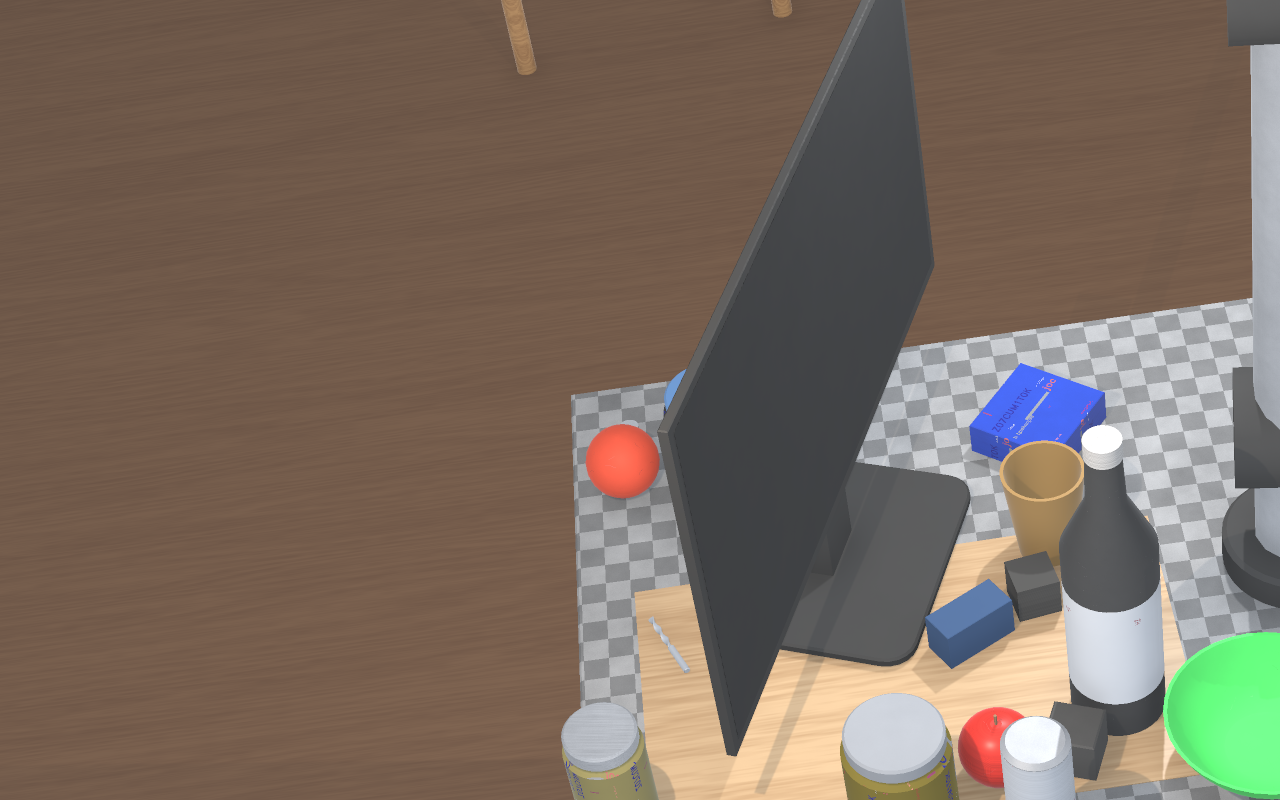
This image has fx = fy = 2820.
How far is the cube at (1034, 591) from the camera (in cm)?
235.8
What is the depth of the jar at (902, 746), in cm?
214.0
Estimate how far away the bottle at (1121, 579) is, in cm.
215.1
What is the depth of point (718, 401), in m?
2.05
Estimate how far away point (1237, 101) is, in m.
3.79
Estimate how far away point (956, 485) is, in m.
2.48
